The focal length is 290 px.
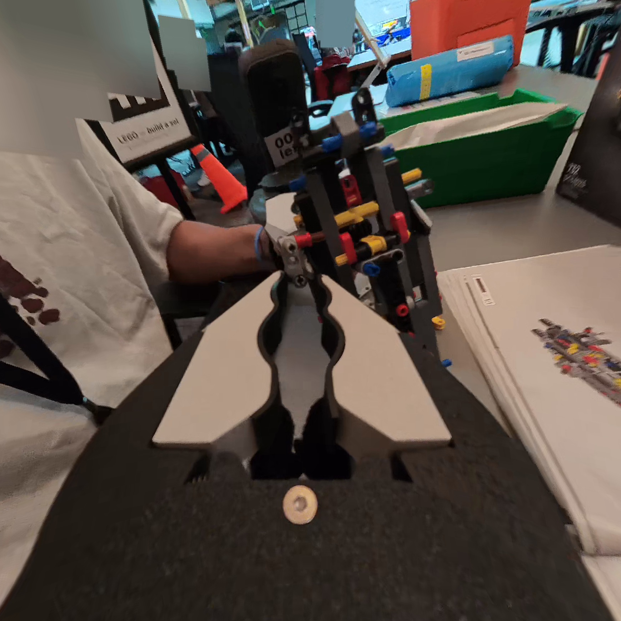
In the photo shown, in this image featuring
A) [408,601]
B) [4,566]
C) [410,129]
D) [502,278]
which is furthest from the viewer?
[410,129]

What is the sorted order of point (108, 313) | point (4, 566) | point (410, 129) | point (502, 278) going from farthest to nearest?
point (410, 129)
point (502, 278)
point (108, 313)
point (4, 566)

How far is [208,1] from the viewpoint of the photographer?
4.862 m

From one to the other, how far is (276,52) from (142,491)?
250 millimetres

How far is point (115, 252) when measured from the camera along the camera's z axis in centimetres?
30.3

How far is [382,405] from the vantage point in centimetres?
7.2

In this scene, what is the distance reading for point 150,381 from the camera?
3.04 inches

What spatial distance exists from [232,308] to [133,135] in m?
0.701

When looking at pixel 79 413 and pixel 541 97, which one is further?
pixel 541 97

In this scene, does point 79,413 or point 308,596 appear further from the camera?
point 79,413

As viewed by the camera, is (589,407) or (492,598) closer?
(492,598)

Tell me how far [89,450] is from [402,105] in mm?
1307

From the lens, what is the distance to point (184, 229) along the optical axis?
41.6cm

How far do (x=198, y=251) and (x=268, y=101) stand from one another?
24.6 cm

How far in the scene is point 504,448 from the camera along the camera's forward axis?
0.064 meters

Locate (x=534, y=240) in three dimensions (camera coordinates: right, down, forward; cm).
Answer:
(27.9, -8.9, 36.6)

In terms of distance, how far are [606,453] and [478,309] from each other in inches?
5.88

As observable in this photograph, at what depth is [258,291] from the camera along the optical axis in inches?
4.57

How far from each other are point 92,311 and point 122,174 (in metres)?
0.176

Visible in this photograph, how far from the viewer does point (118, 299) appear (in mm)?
302

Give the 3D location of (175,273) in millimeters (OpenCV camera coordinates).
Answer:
(-210, -58, 436)

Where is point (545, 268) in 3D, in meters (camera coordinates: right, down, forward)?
(0.261, -0.048, 0.328)

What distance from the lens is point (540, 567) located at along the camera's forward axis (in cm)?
4.7
